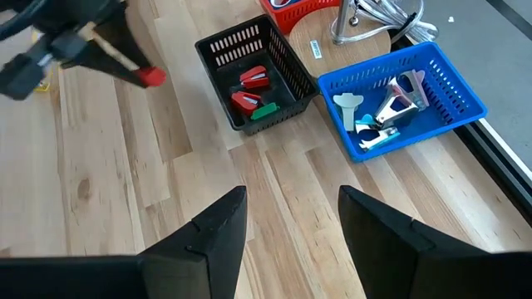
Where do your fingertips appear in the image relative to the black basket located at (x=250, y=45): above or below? In the image, the fingertips are below the black basket located at (x=250, y=45).
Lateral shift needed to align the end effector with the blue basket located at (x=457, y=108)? Roughly 20.9cm right for the blue basket located at (x=457, y=108).
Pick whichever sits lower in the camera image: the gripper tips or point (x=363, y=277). In the camera image, point (x=363, y=277) appears lower than the gripper tips.
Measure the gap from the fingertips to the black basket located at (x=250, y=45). Roughly 33.8cm.
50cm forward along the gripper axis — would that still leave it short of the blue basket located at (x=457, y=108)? No.
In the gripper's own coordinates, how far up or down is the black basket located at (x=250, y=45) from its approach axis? The TCP, moving up or down in the gripper's frame to center on the black basket located at (x=250, y=45), needs to go 6.0cm up.
